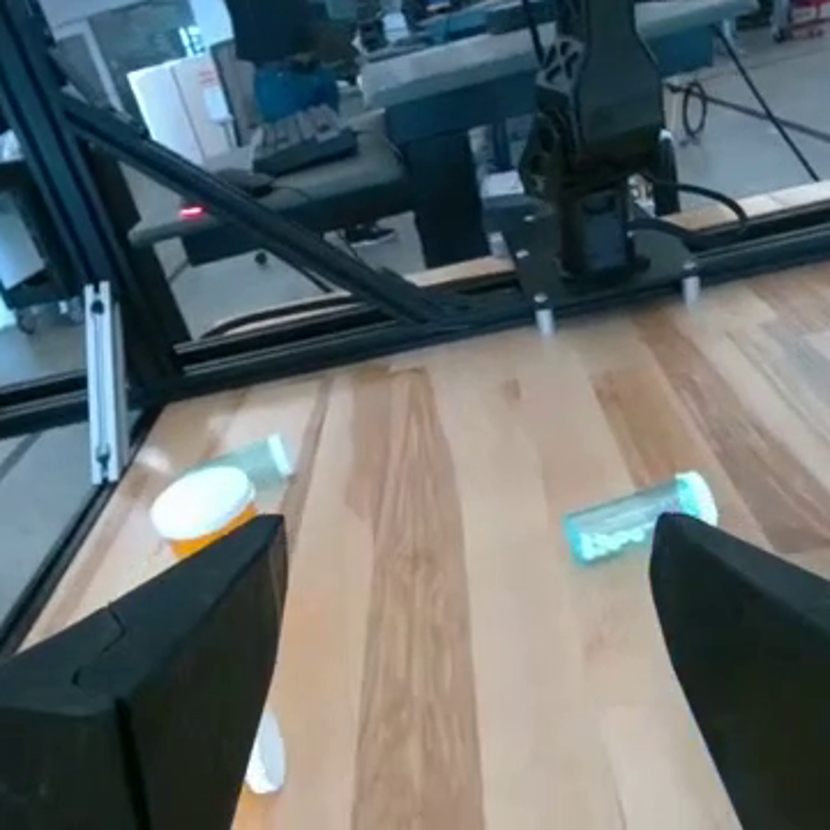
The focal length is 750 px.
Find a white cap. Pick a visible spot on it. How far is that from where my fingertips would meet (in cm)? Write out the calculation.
Where the fingertips would meet: at (478, 546), depth ≈ 10.9 cm
White cap: at (197, 506), depth ≈ 32.9 cm
Ahead = object depth - fingertip depth = 32.9 - 10.9 = 22.0 cm
Right of the fingertips ≈ -10.3 cm
Down from the fingertips ≈ 2.0 cm
Total distance = sqrt(ahead^2 + right^2 + down^2) = sqrt(22.0^2 + (-10.3)^2 + 2.0^2) = 24.4 cm
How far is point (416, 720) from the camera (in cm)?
28.3
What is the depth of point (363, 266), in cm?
56.1
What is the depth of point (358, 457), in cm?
46.1
